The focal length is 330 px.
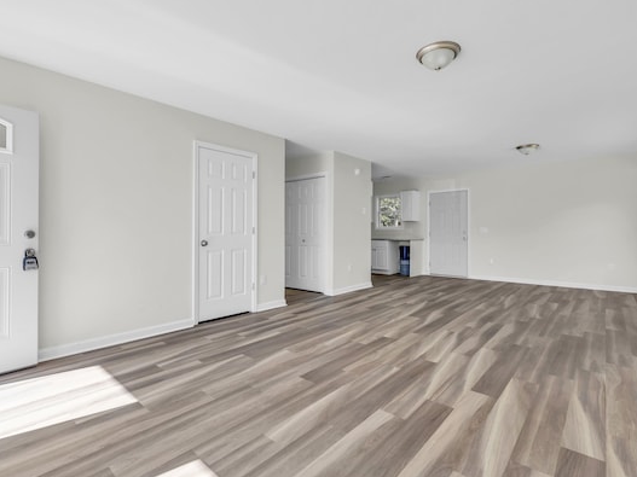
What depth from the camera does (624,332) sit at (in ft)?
11.5

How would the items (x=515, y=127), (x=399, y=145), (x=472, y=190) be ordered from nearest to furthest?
(x=515, y=127) → (x=399, y=145) → (x=472, y=190)

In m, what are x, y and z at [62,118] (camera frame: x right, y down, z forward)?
(-2.21, -1.04, 2.94)

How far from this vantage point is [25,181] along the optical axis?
106 inches

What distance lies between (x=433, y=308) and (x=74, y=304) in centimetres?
409

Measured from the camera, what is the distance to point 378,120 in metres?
4.04

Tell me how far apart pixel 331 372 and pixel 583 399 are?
1.66 metres

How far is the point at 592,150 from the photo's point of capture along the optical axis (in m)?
5.40

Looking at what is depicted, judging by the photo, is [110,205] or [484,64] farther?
[110,205]

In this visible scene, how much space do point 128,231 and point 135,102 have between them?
1292mm

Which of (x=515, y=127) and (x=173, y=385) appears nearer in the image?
(x=173, y=385)

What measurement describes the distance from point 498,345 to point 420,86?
2.55 metres

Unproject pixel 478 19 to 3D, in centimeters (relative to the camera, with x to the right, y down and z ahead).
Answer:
(102, -140, 209)

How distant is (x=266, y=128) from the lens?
4.34 metres

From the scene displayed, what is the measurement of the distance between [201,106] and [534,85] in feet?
10.8

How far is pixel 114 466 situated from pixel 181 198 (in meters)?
2.67

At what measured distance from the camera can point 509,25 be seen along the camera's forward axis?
2.14 m

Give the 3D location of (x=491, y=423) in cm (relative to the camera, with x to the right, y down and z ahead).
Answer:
(98, 104, 187)

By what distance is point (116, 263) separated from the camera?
3253 millimetres

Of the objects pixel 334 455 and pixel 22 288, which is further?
pixel 22 288

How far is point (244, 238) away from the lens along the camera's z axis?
14.3 ft

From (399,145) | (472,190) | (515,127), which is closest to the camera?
(515,127)

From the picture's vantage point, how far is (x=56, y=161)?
291 cm
